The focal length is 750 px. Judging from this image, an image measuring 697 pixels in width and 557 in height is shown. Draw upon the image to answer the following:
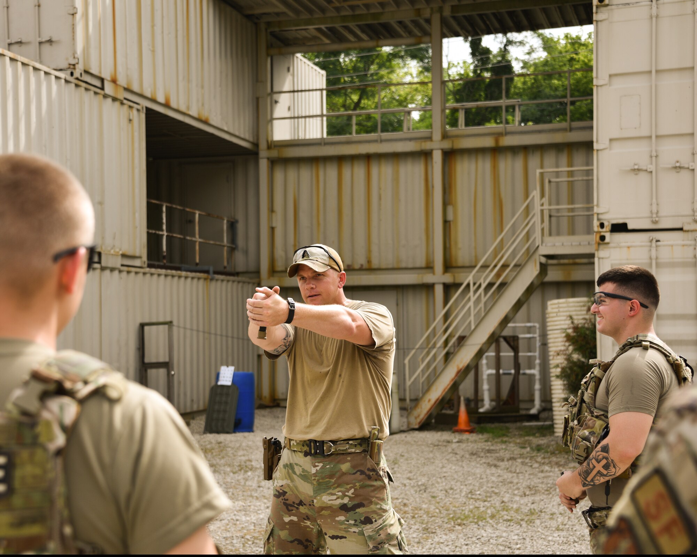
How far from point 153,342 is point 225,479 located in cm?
403

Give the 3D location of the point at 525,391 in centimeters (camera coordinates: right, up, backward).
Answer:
(327, -208, -1380)

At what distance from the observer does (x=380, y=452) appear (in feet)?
11.0

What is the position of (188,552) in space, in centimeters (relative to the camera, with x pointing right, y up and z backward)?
(-27, -47, -128)

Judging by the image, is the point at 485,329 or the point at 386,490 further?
the point at 485,329

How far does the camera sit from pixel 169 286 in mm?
12344

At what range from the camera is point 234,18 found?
14.6 m

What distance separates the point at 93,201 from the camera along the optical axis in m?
10.3

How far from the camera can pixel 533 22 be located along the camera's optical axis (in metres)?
15.5

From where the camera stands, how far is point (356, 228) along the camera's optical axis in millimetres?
14820

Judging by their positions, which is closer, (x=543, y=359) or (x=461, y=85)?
(x=543, y=359)

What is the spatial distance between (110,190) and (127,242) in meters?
0.81

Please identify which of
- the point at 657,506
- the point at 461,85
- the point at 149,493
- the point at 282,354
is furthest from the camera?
the point at 461,85

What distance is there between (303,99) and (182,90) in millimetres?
5424

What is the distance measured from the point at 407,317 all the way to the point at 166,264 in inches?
184

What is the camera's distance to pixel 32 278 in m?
1.31

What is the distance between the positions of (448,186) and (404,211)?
975 millimetres

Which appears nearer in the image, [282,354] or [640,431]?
[640,431]

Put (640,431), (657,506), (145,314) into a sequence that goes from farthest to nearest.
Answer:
(145,314)
(640,431)
(657,506)

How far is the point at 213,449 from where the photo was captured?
9.94m

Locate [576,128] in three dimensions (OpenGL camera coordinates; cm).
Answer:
(425, 279, -1391)

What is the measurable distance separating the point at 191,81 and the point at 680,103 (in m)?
8.11

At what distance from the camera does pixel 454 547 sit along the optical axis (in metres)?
5.62
